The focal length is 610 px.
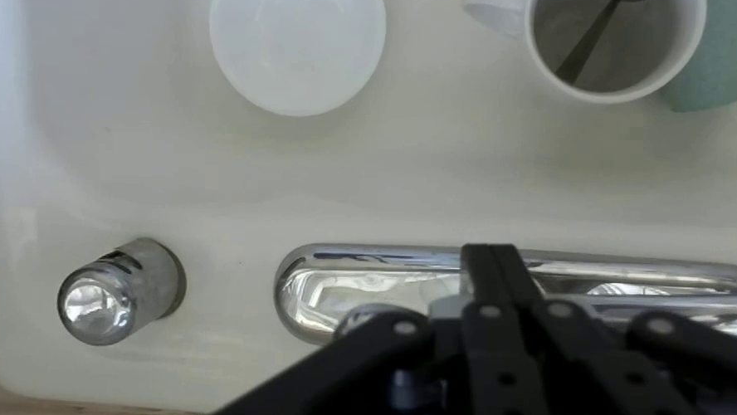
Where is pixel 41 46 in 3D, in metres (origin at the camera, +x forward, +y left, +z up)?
(0.360, 0.189, 0.093)

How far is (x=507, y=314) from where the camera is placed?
126 millimetres

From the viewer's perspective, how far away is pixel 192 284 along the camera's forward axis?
34.4 cm

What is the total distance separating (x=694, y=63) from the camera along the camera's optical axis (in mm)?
415

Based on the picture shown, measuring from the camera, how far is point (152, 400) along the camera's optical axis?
358mm

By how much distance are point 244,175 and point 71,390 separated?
0.20m

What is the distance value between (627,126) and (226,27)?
32.1 cm

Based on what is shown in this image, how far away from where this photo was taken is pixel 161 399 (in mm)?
357

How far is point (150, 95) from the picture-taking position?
44.4 centimetres

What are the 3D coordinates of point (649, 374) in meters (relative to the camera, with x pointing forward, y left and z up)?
(0.097, -0.046, -0.027)

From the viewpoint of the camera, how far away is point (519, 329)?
0.12 m

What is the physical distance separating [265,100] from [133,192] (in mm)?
158

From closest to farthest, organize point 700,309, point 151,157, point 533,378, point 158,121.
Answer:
point 533,378 < point 700,309 < point 151,157 < point 158,121

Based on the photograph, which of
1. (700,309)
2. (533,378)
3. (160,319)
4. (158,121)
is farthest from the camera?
(158,121)

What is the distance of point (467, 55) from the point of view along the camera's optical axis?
0.49m

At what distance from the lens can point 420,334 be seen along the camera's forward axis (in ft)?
0.39

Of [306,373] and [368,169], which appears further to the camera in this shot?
[368,169]

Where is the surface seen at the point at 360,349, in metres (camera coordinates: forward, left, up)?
(0.112, 0.001, -0.026)

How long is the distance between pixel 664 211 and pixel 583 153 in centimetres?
7.5

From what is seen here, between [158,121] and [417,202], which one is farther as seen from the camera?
[417,202]

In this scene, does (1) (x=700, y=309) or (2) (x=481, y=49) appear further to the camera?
(2) (x=481, y=49)

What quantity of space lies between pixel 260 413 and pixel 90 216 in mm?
291

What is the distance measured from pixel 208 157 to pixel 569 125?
285 millimetres
